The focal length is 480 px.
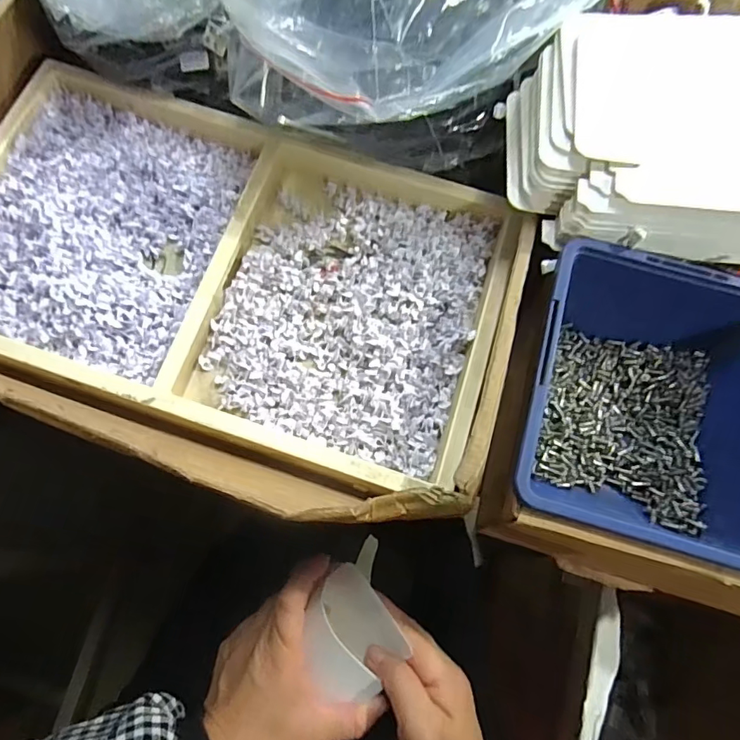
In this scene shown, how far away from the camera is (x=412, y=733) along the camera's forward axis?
259 millimetres

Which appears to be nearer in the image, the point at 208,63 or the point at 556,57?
the point at 556,57

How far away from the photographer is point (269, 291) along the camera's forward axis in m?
0.291

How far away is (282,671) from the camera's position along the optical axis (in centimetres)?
27.3

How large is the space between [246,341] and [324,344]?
0.045 m

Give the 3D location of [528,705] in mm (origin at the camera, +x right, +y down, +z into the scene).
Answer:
(232, 504, 701)

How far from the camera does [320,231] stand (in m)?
0.313

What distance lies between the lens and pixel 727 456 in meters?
0.263

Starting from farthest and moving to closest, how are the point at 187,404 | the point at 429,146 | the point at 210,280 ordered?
1. the point at 429,146
2. the point at 210,280
3. the point at 187,404

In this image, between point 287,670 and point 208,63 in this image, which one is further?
point 208,63

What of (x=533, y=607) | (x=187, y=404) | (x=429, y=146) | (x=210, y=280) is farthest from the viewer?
(x=533, y=607)

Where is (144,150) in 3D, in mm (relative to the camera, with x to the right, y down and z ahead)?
(-144, -136, 303)

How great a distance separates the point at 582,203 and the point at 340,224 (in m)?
0.137

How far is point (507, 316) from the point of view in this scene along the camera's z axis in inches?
10.25

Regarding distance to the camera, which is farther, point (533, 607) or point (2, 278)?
point (533, 607)

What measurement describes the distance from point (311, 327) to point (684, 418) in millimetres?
215

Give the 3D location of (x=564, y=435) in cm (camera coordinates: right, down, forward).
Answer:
(10.5, 3.8, 27.9)

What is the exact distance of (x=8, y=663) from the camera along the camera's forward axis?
33.22 inches

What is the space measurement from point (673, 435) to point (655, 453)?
0.014 metres

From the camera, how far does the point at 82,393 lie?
244 mm

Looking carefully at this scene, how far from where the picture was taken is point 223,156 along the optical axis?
0.323m

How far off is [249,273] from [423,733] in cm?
28.7

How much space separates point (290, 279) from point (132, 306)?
9.3 cm
